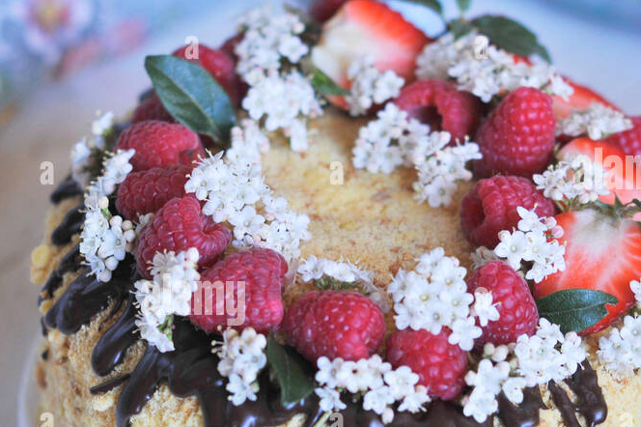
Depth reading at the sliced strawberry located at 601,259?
about 0.462 metres

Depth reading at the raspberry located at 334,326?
about 0.437 metres

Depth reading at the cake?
about 0.440 metres

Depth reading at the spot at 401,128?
about 0.513 metres

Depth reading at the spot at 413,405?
about 0.438 metres

